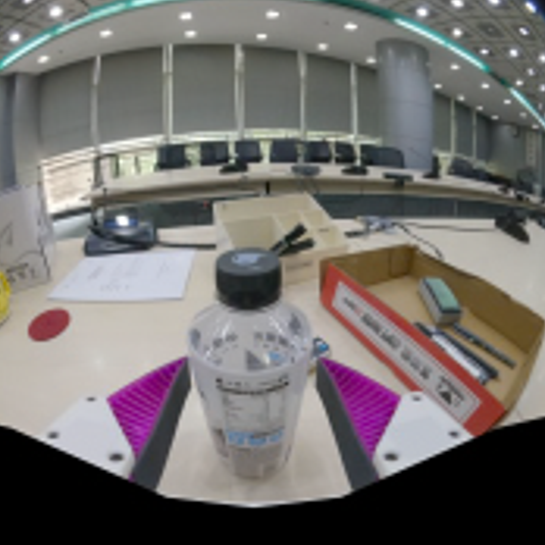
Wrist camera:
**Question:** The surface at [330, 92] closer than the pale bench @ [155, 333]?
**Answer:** no

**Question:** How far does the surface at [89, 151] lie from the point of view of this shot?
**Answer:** approx. 373.6 centimetres

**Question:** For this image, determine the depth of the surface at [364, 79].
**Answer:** approx. 502.2 centimetres

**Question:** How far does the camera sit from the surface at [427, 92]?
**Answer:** approx. 323.5 centimetres

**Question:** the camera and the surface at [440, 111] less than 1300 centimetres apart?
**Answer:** yes

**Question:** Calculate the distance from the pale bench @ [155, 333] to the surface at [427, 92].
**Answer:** approx. 505.7 centimetres

